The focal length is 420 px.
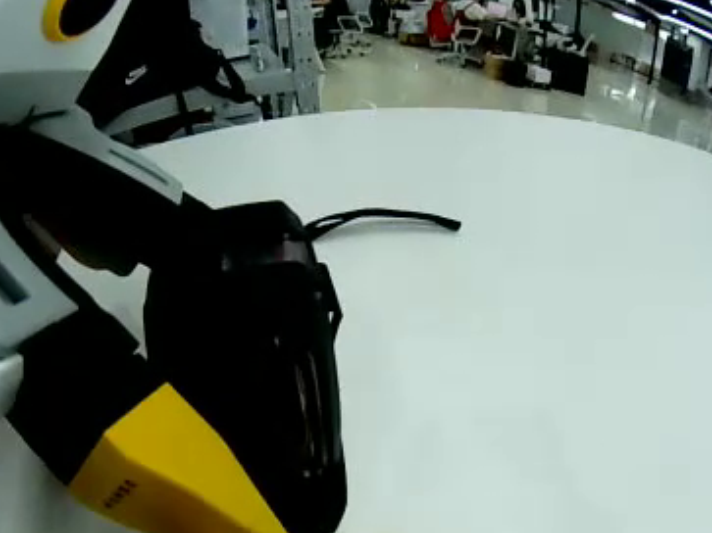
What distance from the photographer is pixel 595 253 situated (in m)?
0.251

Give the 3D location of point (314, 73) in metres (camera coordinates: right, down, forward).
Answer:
(-0.074, -0.435, 0.853)

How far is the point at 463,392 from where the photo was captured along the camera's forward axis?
0.530 feet

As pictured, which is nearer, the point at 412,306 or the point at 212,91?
the point at 412,306

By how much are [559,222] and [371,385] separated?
201mm

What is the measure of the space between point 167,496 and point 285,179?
0.273 m

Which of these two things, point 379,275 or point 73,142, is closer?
point 73,142

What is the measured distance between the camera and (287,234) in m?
0.102

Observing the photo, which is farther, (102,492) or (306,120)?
(306,120)

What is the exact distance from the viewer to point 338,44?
4198 millimetres

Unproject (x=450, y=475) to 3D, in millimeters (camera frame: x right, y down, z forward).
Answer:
(36, 72, 132)

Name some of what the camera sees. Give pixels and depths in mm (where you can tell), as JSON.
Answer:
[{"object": "cord", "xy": [381, 216]}, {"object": "black pouch", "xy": [263, 349], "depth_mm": 86}]

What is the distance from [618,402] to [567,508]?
0.207 ft

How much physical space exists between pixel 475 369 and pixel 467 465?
4.6 centimetres

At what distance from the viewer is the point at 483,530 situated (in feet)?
0.379

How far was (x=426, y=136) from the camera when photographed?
0.393 m

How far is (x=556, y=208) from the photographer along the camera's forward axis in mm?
293

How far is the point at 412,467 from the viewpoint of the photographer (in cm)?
13.5
